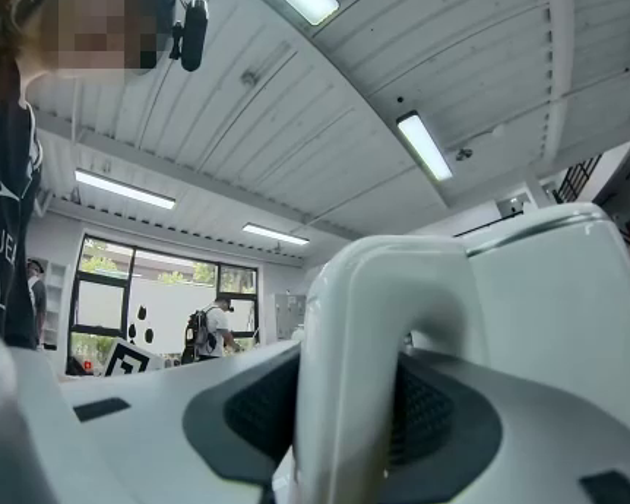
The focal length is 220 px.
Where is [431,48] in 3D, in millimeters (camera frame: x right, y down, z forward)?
(873, -1582, 1160)

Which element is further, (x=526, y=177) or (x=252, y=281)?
(x=252, y=281)

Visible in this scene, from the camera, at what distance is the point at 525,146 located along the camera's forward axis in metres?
2.04

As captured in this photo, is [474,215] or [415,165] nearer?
[415,165]

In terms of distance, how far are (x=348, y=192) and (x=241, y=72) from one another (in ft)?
6.73

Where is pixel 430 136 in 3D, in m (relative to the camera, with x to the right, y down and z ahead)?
(0.994, -1.006, 1.608)

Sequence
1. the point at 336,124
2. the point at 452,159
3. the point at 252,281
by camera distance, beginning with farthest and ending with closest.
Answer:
the point at 252,281 → the point at 452,159 → the point at 336,124

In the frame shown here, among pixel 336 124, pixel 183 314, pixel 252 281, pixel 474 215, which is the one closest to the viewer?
pixel 336 124

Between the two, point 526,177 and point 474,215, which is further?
point 474,215

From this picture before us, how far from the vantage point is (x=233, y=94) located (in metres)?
1.55

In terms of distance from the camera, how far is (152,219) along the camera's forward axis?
11.121 ft

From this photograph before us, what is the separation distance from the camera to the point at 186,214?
3.33m

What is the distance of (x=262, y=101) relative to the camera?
1.65m

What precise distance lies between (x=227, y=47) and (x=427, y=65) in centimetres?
157.4

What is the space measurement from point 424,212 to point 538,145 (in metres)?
2.17

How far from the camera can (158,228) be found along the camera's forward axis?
3619 mm

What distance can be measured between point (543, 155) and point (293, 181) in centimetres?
381.9

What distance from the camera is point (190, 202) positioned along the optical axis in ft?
9.95

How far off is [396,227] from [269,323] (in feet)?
10.53

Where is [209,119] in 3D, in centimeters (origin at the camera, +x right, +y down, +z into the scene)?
(-100.3, -120.0, 176.1)

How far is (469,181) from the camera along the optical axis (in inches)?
112.47

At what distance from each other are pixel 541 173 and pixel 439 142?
188.7cm

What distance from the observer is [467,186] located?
2.98 metres
